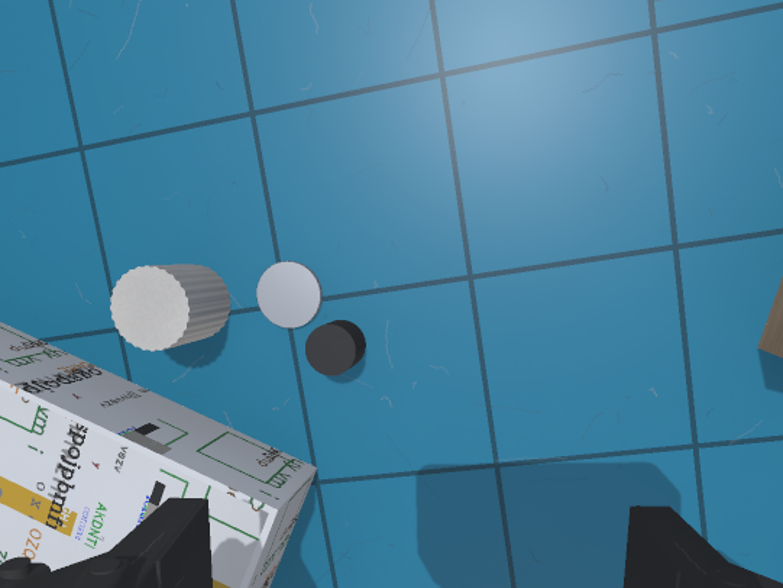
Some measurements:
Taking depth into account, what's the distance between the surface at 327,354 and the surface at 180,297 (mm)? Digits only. 42
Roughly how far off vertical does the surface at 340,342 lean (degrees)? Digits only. 90
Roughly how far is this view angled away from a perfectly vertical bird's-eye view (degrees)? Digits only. 12
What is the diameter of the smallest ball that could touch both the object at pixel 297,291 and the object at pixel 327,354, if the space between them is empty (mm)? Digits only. 4
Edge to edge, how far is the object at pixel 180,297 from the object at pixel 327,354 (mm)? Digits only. 29
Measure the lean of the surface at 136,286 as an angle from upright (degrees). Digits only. 90
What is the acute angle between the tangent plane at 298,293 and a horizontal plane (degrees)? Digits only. 0
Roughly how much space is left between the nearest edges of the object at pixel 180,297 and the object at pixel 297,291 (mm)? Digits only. 9
